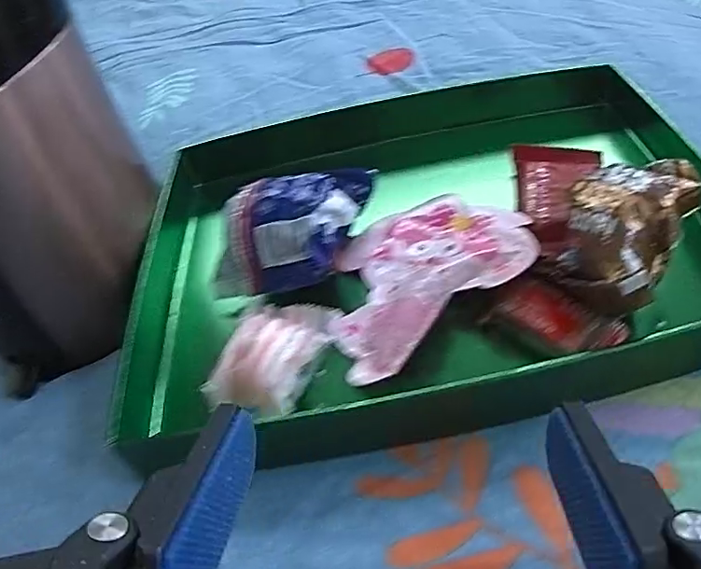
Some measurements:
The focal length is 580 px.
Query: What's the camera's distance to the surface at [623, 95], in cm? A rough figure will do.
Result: 33 cm
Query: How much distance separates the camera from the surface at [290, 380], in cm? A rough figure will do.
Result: 23 cm
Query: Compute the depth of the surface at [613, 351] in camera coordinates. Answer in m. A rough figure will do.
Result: 0.20 m
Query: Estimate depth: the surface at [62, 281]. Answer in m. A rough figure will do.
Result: 0.27 m
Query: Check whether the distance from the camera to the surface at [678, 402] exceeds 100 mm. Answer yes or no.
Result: yes
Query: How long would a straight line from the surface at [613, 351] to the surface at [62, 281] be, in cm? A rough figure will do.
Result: 25 cm
